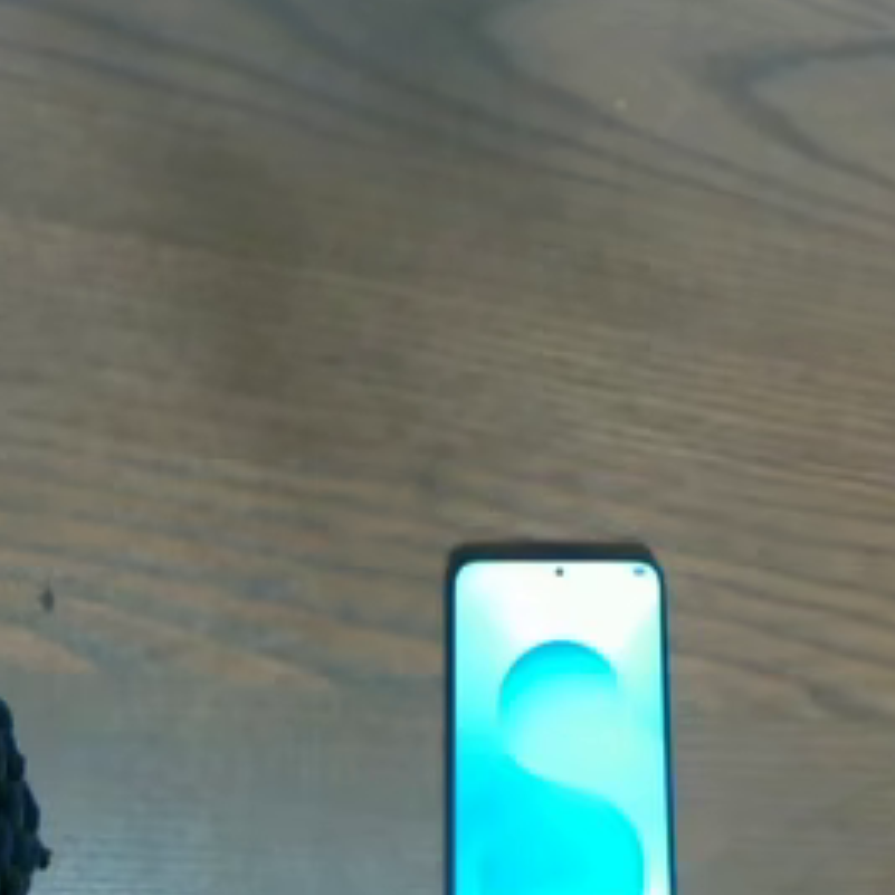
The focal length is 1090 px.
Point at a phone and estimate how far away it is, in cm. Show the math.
Pixel: (561, 816)
Edges: (450, 782), (672, 782)
Size in the image = 672 − 450 = 222 px
Physical size ≈ 7.3 cm
Distance = focal length × physical size ÷ size in the image = 1090 × 7.3 ÷ 222 = 35.8 cm
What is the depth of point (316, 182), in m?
0.383
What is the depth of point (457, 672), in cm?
35.4
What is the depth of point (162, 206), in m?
0.366
